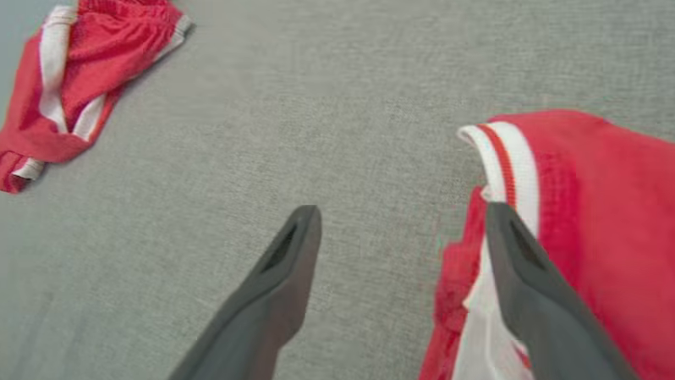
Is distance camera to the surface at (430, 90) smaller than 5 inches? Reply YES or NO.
NO.
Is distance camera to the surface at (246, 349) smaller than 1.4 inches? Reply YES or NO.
NO.
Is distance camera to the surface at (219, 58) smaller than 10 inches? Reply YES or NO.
NO.
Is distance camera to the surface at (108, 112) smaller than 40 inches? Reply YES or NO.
YES.
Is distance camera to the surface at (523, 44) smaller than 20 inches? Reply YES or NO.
YES.
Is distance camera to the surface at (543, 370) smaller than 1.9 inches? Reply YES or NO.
NO.
